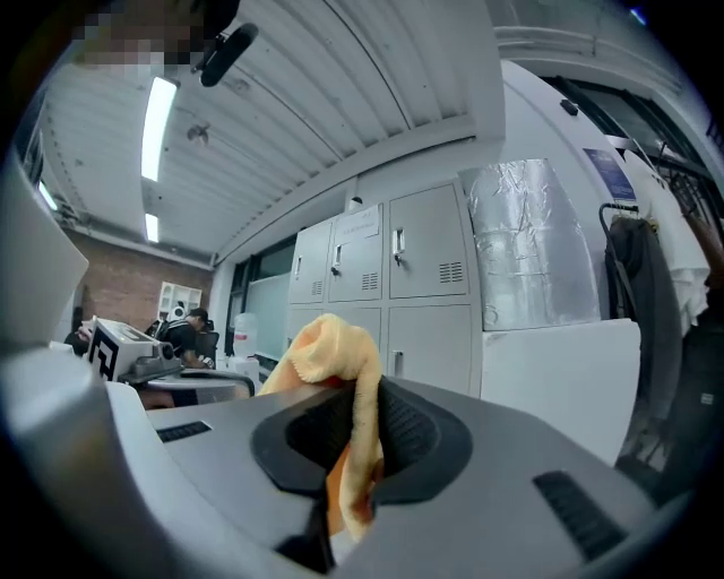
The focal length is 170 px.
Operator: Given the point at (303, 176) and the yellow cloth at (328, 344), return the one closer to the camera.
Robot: the yellow cloth at (328, 344)
